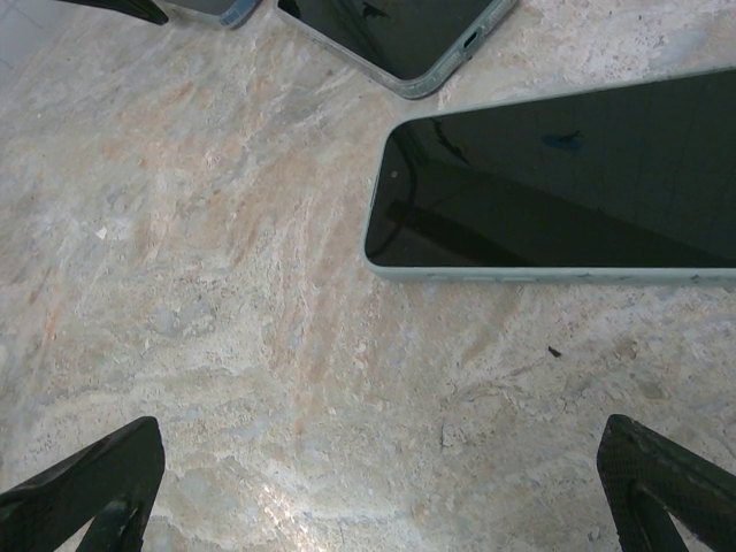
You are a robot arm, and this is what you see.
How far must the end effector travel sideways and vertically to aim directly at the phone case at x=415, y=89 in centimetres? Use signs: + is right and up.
(2, 6)
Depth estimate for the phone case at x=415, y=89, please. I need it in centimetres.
21
